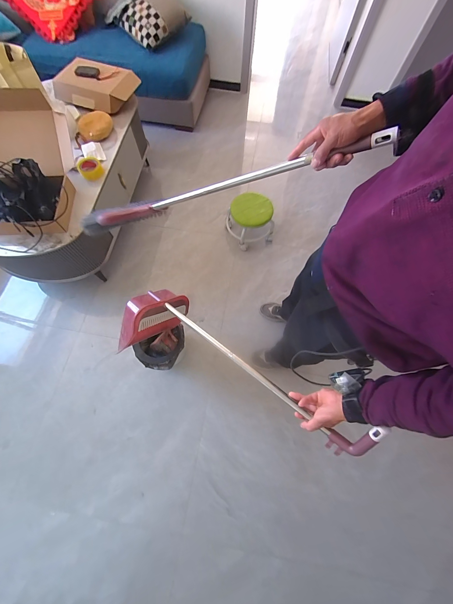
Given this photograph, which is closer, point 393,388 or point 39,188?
point 393,388

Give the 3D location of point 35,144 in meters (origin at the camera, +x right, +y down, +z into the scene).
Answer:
(-0.983, -0.810, 1.229)

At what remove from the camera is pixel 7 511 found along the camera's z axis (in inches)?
44.34

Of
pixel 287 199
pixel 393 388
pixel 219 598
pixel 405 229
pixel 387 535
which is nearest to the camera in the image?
pixel 405 229

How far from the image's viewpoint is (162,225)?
1.689 meters

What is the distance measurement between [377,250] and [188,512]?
135.0cm

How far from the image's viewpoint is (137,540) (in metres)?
1.064

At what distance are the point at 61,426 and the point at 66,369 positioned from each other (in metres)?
0.283

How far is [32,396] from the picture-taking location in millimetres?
1271

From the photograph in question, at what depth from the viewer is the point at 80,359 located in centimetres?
135.1

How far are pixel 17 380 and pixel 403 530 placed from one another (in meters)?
2.148

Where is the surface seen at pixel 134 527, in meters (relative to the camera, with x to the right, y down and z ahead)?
(-0.415, 1.017, 1.076)

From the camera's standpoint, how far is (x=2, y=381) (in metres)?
1.311

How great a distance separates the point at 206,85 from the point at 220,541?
321.8 cm

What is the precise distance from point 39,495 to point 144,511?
51.3 centimetres

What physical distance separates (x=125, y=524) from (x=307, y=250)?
1817 millimetres

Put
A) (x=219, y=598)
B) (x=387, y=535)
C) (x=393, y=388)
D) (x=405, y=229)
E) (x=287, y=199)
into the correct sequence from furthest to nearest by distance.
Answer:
(x=287, y=199) > (x=387, y=535) > (x=219, y=598) > (x=393, y=388) > (x=405, y=229)

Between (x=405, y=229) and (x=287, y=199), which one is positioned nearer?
(x=405, y=229)

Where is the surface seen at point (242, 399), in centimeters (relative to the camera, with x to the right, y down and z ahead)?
(8.8, 53.1, 129.7)

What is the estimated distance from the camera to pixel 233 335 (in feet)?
4.447

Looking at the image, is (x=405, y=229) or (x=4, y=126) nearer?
(x=405, y=229)

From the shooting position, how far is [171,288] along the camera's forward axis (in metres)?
1.473

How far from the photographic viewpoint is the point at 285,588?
1027 mm
